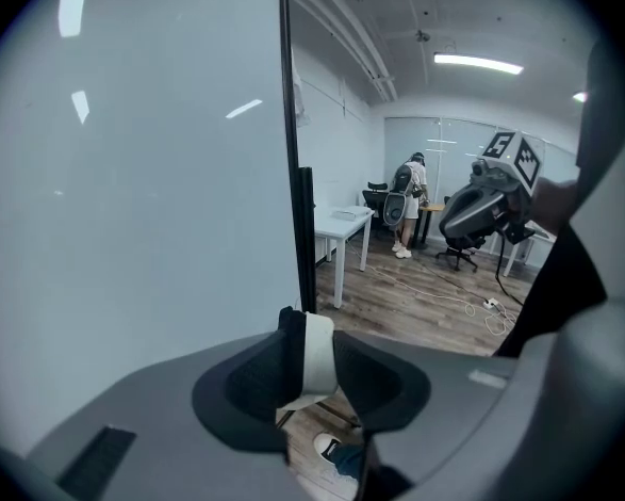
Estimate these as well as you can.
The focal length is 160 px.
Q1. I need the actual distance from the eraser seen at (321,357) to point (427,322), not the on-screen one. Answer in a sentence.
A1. I'd say 1695 millimetres.

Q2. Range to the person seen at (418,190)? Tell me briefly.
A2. Approximately 2052 millimetres.

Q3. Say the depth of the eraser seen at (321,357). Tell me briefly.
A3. Depth: 97 millimetres.

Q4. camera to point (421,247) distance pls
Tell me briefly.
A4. Around 2591 millimetres.

